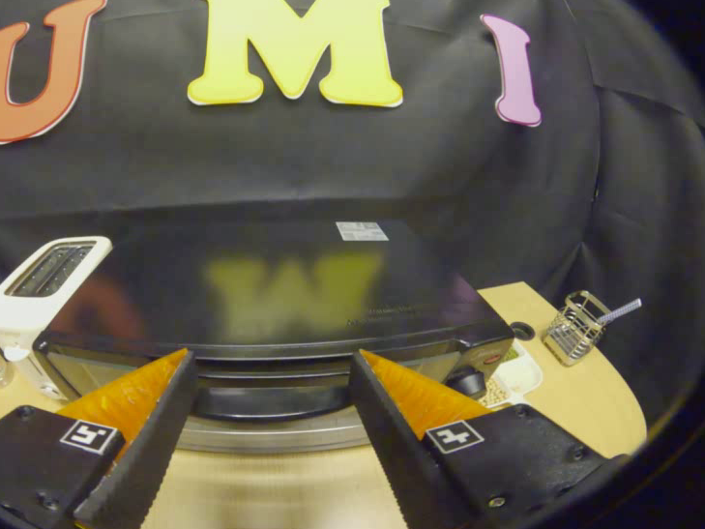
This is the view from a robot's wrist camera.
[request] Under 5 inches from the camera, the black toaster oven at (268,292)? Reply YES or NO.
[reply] NO
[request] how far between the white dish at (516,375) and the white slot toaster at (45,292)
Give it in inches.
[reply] about 22.6 inches
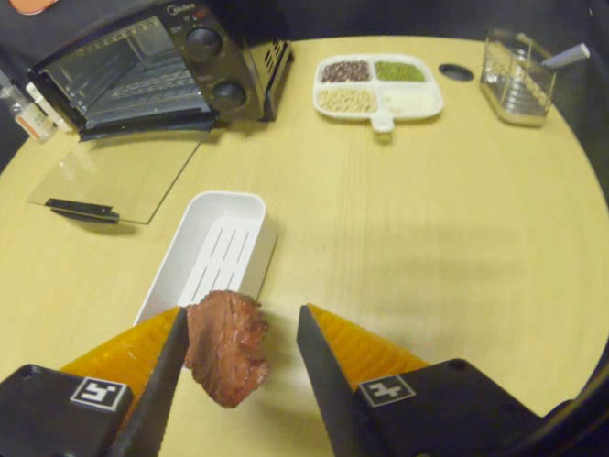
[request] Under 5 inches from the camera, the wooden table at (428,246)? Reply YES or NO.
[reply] NO
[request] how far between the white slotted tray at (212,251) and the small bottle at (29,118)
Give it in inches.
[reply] about 23.8 inches
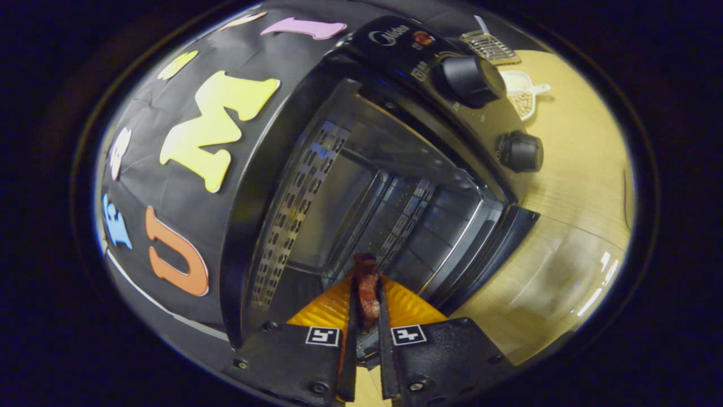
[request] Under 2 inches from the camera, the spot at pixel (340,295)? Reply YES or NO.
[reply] NO
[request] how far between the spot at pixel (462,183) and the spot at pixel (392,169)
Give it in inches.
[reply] about 4.6 inches
